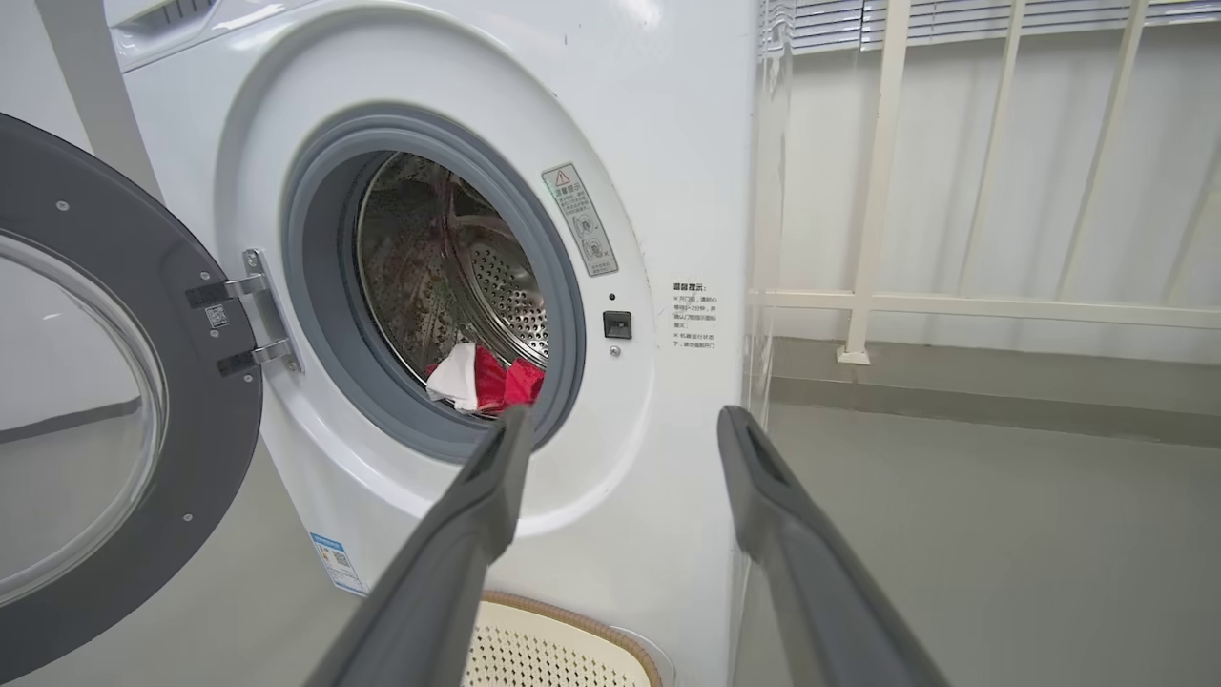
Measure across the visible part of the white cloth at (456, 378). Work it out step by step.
Physical span ≈ 6.0 cm
Opposite edges: (428, 380), (474, 377)
Span in pixels = √((474 − 428)² + (380 − 377)²) = 46 px
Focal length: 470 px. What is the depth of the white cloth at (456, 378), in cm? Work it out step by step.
Distance from the camera = focal length × physical span ÷ span in pixels = 470 × 6.0 ÷ 46 = 61.3 cm
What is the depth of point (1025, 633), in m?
0.599
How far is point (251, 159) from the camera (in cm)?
44.7
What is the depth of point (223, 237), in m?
0.491
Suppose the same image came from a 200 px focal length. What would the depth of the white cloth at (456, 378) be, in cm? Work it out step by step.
Distance from the camera = focal length × physical span ÷ span in pixels = 200 × 6.0 ÷ 46 = 26.1 cm
